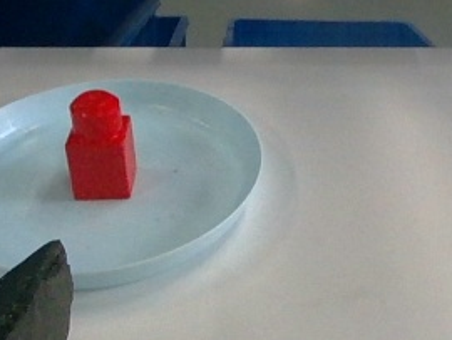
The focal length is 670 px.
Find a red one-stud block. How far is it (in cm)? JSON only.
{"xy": [99, 146], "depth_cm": 35.5}
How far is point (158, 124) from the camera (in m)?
0.439
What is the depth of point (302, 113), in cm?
47.0
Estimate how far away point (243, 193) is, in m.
0.373
